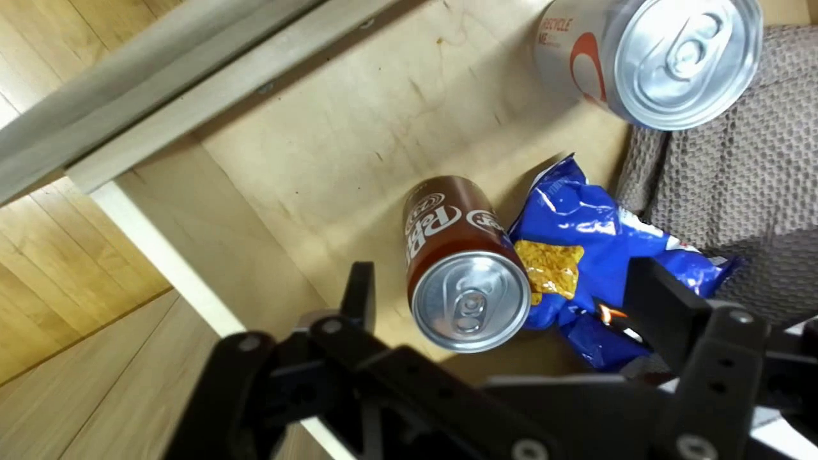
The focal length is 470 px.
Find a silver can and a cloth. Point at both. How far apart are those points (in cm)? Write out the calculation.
Silver can: at (652, 61), depth ~ 17.5 cm
Cloth: at (735, 147), depth ~ 24.8 cm
Gap in the image plane ~ 8.3 cm
Depth gap = 24.8 - 17.5 = 7.3 cm
Straight-line distance = sqrt(gap in the image plane**2 + depth gap**2) = sqrt(8.3**2 + 7.3**2) = 11.1 cm
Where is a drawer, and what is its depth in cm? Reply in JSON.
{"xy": [332, 147], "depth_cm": 28.6}
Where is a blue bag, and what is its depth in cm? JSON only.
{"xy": [597, 255], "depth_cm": 27.4}
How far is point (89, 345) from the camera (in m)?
1.000
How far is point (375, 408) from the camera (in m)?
0.096
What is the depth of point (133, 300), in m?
1.124
